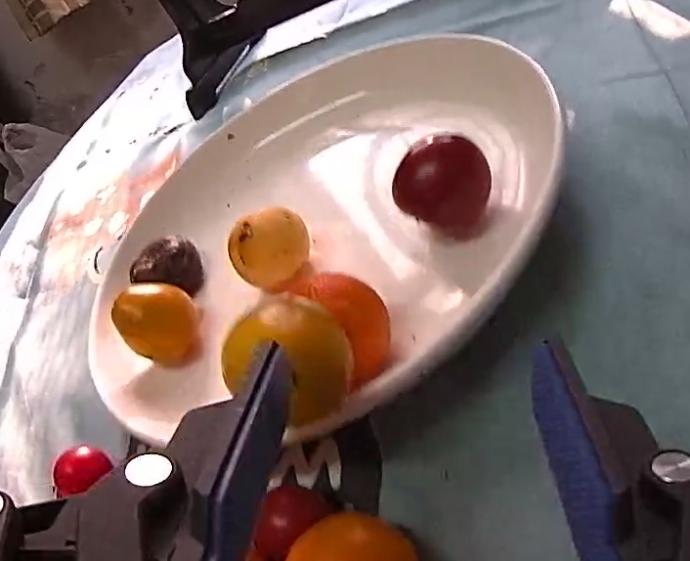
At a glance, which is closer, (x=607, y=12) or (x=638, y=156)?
(x=638, y=156)

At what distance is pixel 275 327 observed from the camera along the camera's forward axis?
0.164m

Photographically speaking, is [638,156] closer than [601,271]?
No

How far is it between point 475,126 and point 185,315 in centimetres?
16.6

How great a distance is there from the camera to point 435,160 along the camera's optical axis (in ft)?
0.744

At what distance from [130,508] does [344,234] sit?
0.221 m

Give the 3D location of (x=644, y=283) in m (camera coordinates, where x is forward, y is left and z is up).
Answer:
(0.189, -0.102, -0.003)

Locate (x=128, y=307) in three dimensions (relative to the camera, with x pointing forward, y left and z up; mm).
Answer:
(270, 102, -14)

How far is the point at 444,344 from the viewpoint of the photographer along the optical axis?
17.8 centimetres

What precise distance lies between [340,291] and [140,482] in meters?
0.131

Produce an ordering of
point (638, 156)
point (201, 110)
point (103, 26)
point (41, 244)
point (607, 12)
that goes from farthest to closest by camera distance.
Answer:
point (103, 26) > point (201, 110) > point (41, 244) > point (607, 12) > point (638, 156)

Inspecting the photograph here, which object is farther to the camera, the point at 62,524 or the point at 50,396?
the point at 50,396

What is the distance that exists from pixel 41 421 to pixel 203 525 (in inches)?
12.06

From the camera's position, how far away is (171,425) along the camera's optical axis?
0.774 ft

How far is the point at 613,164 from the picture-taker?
0.229 m

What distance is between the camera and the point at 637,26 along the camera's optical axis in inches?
10.74

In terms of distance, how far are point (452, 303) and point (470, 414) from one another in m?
0.045

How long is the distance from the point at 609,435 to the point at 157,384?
0.750 feet

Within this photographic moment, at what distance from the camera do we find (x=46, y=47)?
1.400 m

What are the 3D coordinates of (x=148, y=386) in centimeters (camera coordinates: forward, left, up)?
(27.1, 9.3, -5.1)

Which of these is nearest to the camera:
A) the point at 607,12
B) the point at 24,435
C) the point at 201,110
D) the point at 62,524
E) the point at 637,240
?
the point at 62,524

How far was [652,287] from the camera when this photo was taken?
0.611 ft

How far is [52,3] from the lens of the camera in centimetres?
101.8
